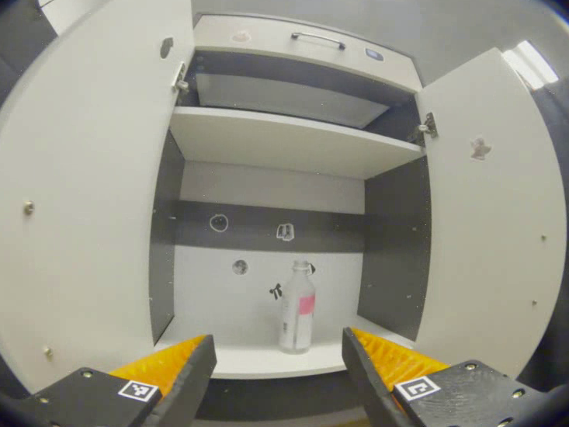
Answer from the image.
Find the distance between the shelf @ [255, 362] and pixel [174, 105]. approx. 50.9 centimetres
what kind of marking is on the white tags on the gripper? black and white square marker patterns
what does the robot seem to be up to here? reaching into an open cabinet
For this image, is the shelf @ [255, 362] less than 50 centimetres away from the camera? yes
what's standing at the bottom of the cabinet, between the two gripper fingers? it's a clear bottle with a pink patch on it.
